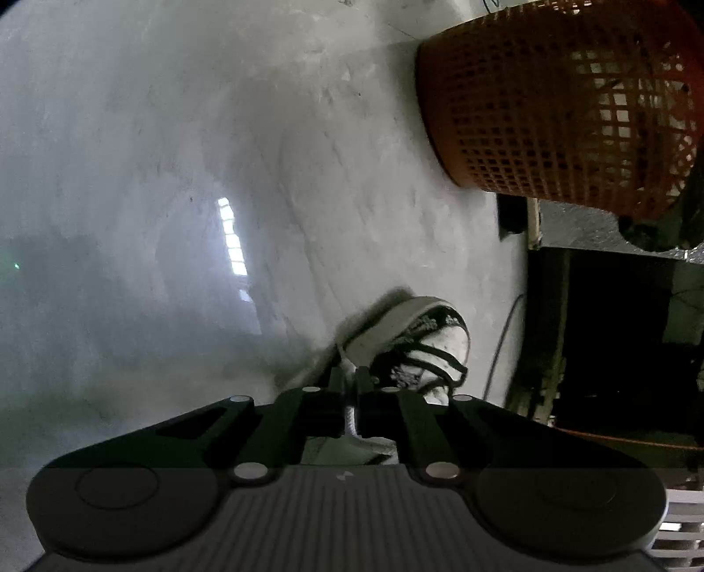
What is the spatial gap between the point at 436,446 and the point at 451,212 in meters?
0.29

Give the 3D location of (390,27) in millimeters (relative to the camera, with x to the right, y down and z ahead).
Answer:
(38, -233, 214)

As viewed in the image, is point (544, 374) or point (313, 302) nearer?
point (313, 302)

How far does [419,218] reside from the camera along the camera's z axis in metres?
0.27

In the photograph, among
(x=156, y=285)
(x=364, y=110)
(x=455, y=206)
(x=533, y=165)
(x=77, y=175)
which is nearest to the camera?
(x=77, y=175)

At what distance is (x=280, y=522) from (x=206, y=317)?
10.5cm

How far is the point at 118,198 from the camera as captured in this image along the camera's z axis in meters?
0.10

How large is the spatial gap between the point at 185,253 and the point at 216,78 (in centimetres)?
8.2

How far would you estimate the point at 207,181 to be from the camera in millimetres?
125

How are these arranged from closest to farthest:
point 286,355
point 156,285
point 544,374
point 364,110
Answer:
point 156,285, point 286,355, point 364,110, point 544,374

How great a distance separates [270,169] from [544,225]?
43.0 cm

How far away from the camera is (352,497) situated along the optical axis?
0.05m

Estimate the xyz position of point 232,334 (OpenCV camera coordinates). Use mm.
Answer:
(-53, 18, 143)

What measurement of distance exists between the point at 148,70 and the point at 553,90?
25.2cm

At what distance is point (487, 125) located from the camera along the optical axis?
0.742 ft

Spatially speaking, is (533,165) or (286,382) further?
(533,165)

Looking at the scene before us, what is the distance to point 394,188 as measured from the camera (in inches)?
9.18

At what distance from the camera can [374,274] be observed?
224 mm

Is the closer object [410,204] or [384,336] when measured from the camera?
[384,336]

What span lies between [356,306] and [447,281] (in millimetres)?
147

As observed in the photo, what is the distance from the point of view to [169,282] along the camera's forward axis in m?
0.12

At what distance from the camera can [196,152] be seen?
11.9 cm

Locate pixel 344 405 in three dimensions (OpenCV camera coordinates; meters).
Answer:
(-0.001, 0.036, 0.102)
